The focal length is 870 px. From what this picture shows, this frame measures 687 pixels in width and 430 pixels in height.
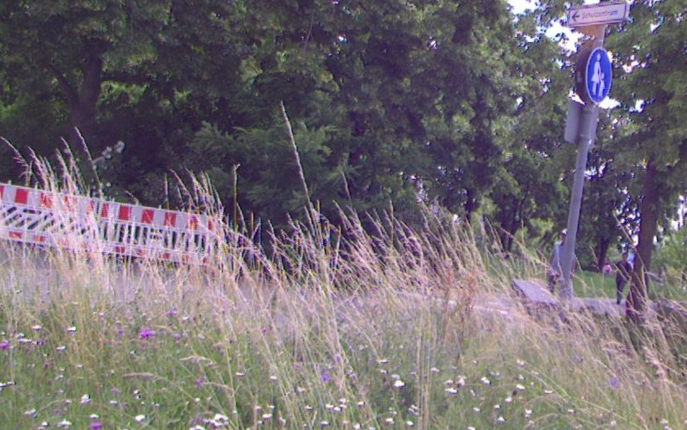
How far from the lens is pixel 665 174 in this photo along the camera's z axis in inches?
608

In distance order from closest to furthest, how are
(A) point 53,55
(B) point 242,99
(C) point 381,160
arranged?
(B) point 242,99, (A) point 53,55, (C) point 381,160

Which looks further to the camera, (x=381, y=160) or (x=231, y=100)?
(x=381, y=160)

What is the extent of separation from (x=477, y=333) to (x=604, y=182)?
45598mm

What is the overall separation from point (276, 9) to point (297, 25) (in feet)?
1.66

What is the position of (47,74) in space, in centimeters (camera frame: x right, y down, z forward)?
(-713, -330, 2255)

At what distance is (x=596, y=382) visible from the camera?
5289 mm

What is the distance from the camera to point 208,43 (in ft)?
58.0

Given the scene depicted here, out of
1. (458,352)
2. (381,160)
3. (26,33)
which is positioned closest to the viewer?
(458,352)

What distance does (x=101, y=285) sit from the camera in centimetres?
533

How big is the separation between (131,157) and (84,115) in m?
2.24

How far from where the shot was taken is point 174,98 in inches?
821

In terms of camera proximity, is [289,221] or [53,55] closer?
[289,221]

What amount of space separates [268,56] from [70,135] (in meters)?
5.25

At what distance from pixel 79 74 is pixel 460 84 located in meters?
9.82

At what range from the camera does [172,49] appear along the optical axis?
18.1m

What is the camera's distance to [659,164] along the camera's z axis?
13912mm

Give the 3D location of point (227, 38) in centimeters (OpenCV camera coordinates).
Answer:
(-227, -341, 1803)

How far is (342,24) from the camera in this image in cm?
1813

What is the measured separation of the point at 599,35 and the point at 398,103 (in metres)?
11.8

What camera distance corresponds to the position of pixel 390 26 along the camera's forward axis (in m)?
18.1

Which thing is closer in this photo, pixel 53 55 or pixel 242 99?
pixel 242 99

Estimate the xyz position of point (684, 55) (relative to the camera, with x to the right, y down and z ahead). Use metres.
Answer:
(4.69, -2.11, 11.47)
